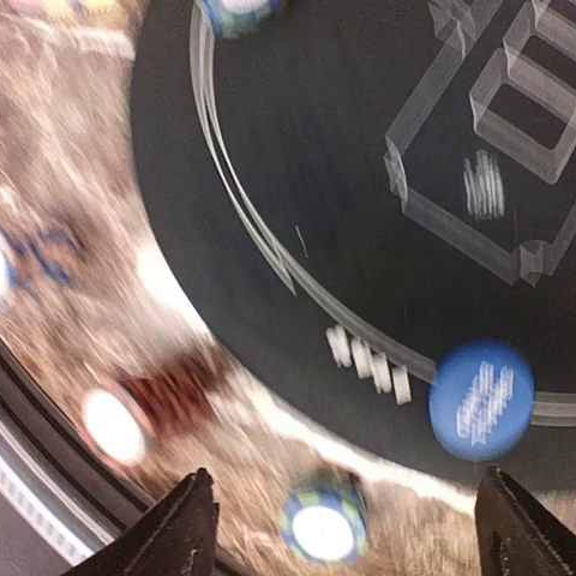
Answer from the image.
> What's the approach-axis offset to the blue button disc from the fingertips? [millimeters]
around 69 millimeters
